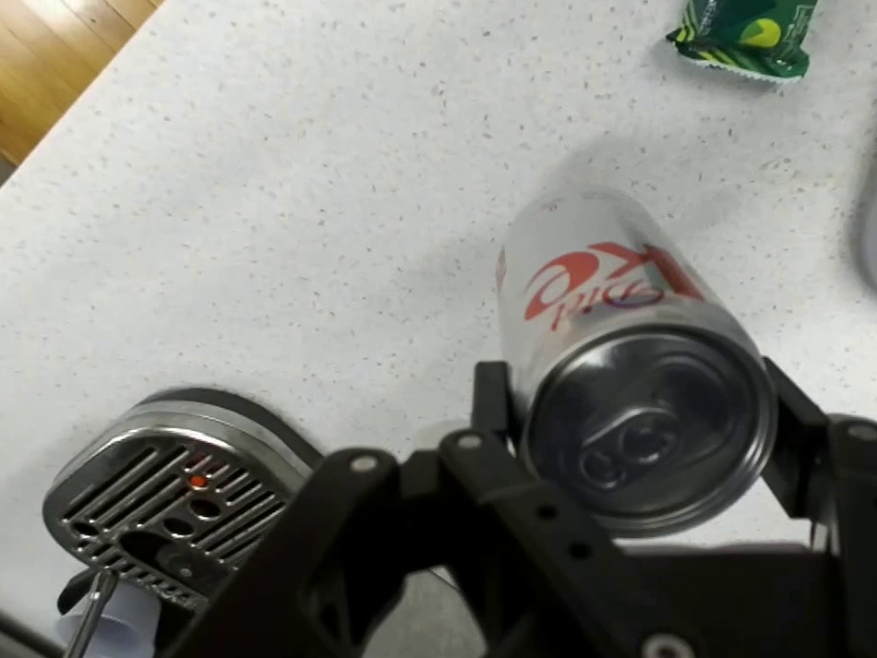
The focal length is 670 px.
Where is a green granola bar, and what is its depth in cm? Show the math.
Location: (741, 35)
Edge pixels: (670, 41), (801, 41)
Size in pixels = 801 - 670 = 131 px
Real size ≈ 4.8 cm
Depth = focal length · real size / size in pixels = 670 · 4.8 / 131 = 24.5 cm
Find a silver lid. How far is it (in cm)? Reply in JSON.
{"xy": [652, 423], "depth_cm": 14.6}
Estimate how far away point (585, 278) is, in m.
0.158
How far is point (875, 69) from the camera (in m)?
0.274
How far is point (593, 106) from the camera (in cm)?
29.1
